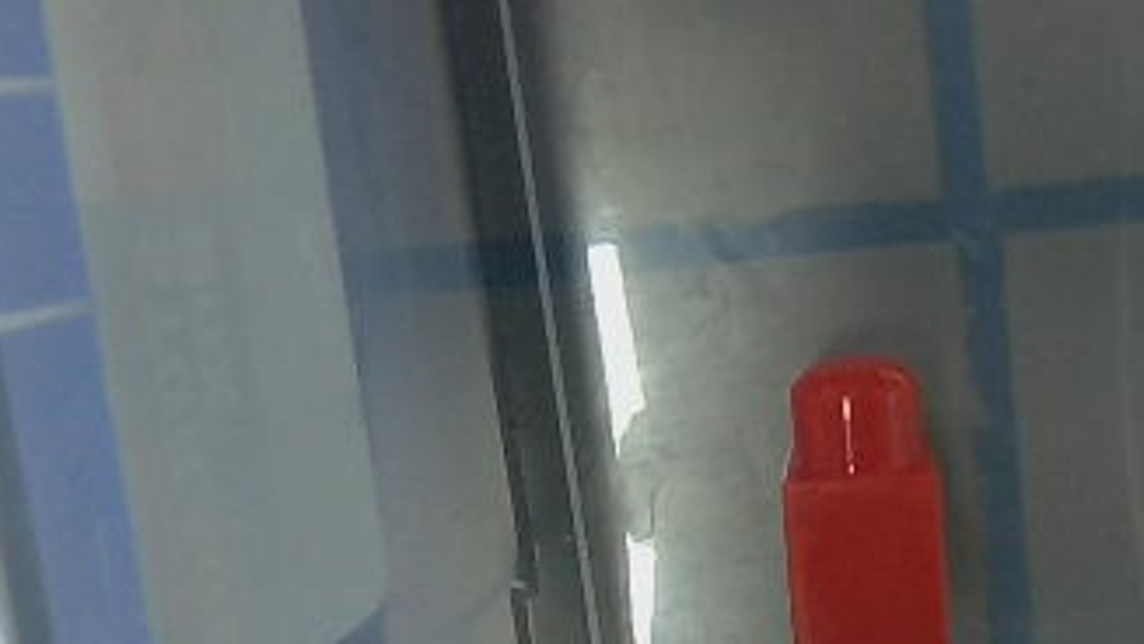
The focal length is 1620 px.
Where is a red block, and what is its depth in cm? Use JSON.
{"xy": [869, 561], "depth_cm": 31.6}
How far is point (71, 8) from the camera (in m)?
0.207
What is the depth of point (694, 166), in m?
0.344
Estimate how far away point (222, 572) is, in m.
0.229
